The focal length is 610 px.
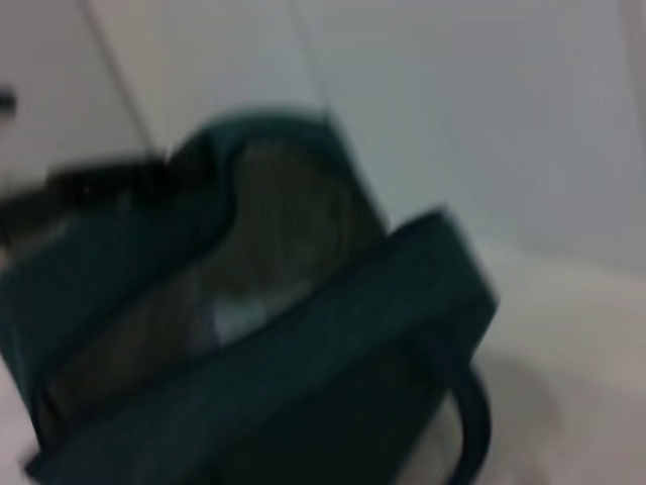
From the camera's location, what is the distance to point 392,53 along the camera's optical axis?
22.11 inches

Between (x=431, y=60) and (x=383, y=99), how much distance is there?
84 millimetres

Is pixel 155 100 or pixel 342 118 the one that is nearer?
pixel 342 118

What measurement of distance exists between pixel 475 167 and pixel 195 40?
490 mm

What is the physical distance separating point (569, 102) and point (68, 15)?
97.9cm

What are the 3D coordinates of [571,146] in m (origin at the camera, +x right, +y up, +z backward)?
(0.182, 0.075, -0.463)

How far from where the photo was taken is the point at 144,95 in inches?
42.43

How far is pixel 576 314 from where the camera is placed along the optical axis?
454 mm

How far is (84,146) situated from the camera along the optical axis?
1.184 meters

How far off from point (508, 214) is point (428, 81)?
5.45 inches

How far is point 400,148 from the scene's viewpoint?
0.618 meters

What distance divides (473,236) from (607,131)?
178 millimetres

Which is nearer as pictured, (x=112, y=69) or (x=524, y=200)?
(x=524, y=200)

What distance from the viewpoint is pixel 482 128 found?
20.49 inches

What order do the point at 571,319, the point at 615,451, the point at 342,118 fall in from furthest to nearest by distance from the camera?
the point at 342,118
the point at 571,319
the point at 615,451

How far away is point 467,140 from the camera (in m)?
0.541

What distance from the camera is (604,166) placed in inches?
17.73

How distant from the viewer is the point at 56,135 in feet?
3.797

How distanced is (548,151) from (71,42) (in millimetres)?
958

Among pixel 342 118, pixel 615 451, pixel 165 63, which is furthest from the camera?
pixel 165 63

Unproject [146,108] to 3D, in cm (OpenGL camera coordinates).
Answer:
(-32.6, 24.5, -109.9)

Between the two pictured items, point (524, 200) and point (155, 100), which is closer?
point (524, 200)

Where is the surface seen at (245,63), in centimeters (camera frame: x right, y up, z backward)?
(-10.6, 23.1, -77.7)
